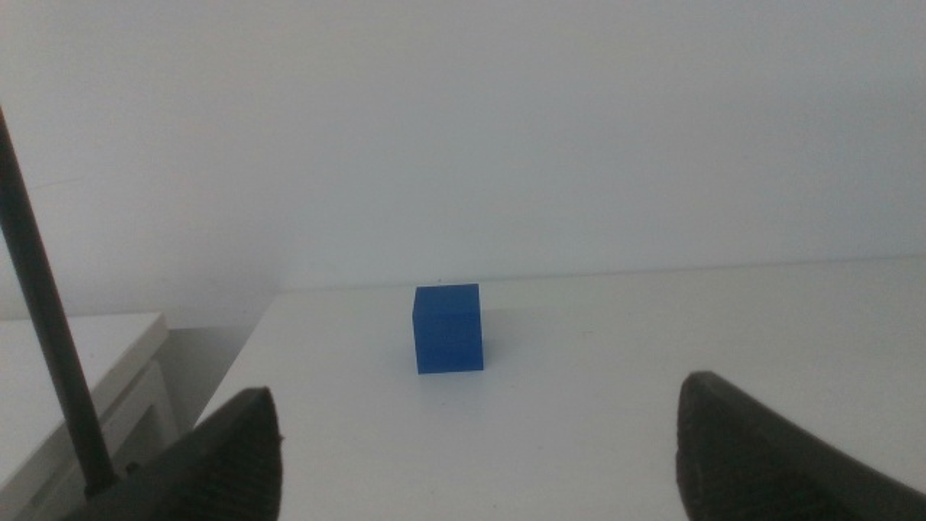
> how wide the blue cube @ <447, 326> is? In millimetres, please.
50
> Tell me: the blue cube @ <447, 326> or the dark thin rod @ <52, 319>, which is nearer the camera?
dark thin rod
